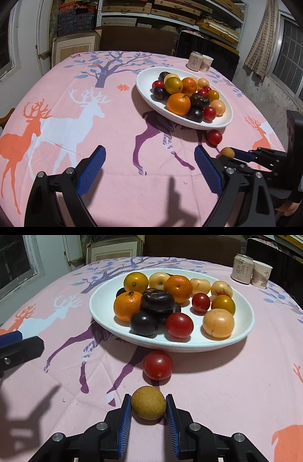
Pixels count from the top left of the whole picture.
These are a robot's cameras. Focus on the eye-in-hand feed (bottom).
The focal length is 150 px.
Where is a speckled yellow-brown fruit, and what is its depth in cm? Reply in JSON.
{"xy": [148, 406], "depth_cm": 11.0}
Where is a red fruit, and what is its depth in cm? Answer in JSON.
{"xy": [158, 365], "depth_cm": 13.4}
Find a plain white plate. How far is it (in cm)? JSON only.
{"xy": [242, 331], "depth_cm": 14.7}
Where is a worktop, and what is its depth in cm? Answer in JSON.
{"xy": [232, 389], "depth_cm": 13.6}
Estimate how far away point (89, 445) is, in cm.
6.3
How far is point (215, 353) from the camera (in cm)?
16.9
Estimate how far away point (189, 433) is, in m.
0.07
